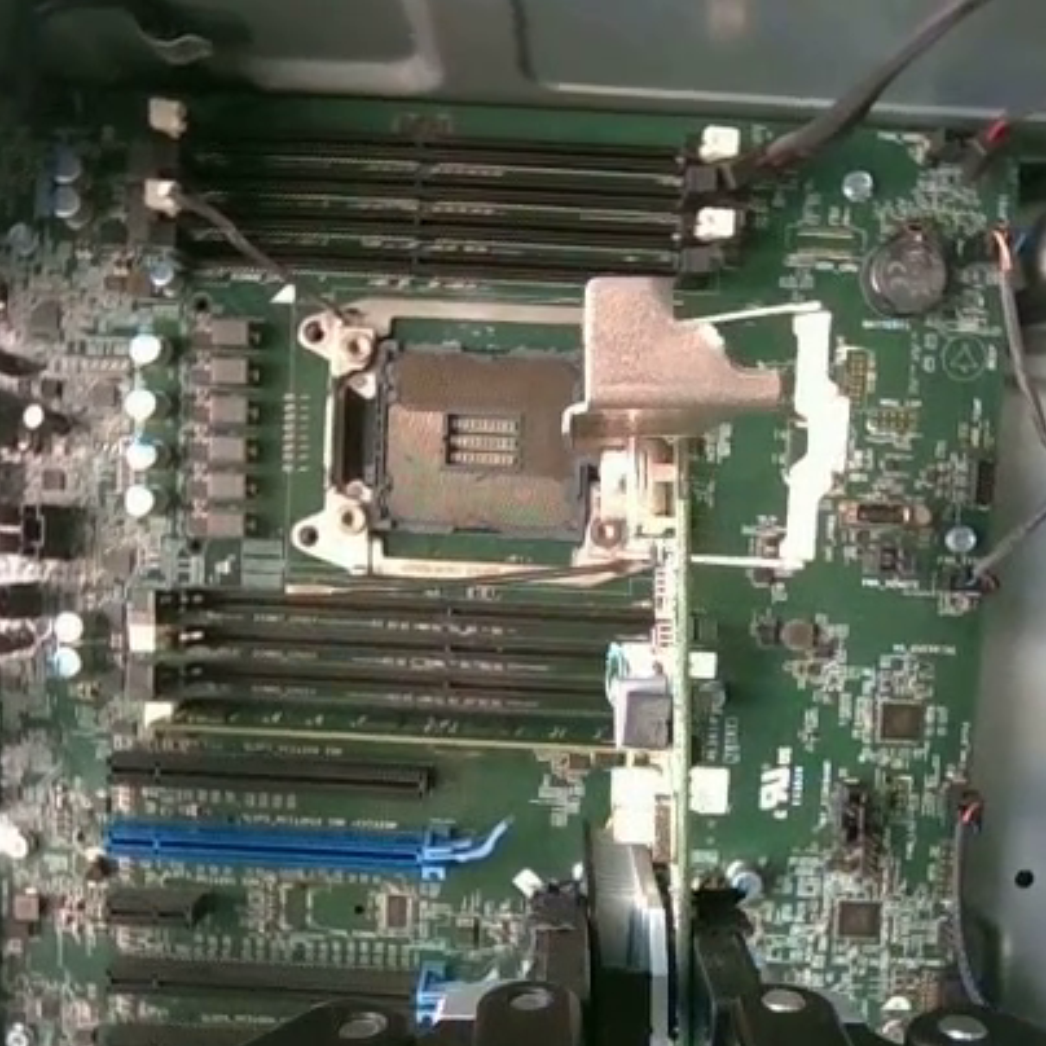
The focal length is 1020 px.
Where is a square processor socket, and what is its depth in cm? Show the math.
Position in the image: (472, 456)
Endpoints: (475, 530), (483, 352)
Size in pixels = √((483 - 475)² + (530 - 352)²) = 178 px
True size ≈ 4.9 cm
Distance = focal length × true size / size in pixels = 1020 × 4.9 / 178 = 28.1 cm
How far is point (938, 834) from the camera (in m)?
0.29
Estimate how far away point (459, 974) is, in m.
0.29
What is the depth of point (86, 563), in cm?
28.6
